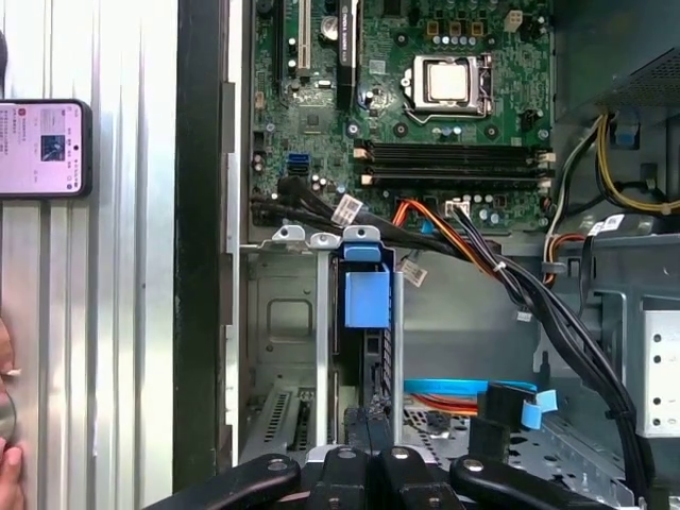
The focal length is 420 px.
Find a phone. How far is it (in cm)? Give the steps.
Position in the image: (46, 133)
Opposite edges: (46, 100), (46, 198)
Size in the image = 198 − 100 = 98 px
Real size ≈ 7.9 cm
Depth = focal length × real size / size in the image = 420 × 7.9 / 98 = 33.9 cm
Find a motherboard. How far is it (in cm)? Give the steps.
Position in the image: (388, 101)
Opposite edges: (253, 116), (550, 116)
Size in the image = 550 − 253 = 297 px
Real size ≈ 24.5 cm
Depth = focal length × real size / size in the image = 420 × 24.5 / 297 = 34.6 cm
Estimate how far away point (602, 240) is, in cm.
27.2
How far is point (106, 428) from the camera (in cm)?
34.9
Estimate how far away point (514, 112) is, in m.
0.346
